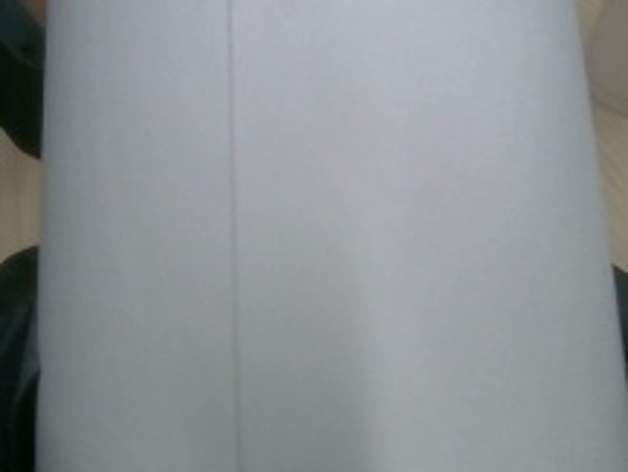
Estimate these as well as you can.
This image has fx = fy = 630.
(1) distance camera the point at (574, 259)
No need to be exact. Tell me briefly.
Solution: From the lens, the point at (574, 259) is about 7 centimeters away.
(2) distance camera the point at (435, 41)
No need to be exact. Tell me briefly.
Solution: From the lens, the point at (435, 41) is about 6 centimeters away.
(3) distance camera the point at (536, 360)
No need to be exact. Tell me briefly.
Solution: From the lens, the point at (536, 360) is about 6 centimeters away.
